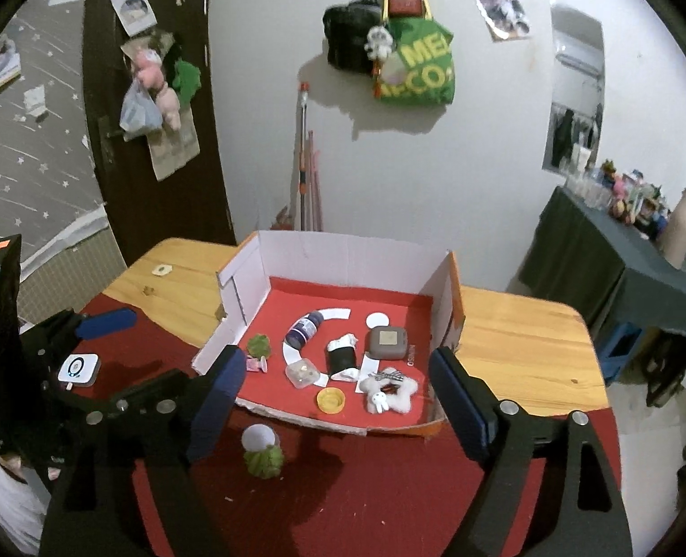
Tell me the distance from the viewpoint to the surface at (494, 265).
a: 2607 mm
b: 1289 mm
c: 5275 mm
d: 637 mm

b

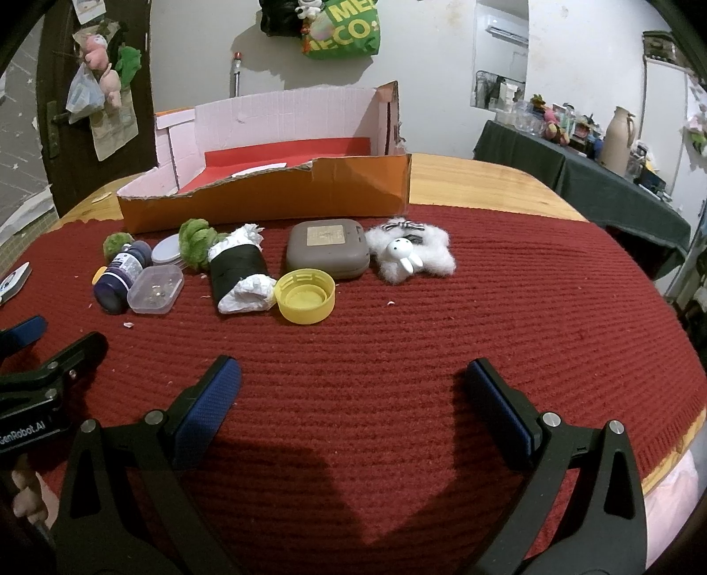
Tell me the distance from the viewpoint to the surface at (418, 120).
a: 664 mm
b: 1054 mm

b

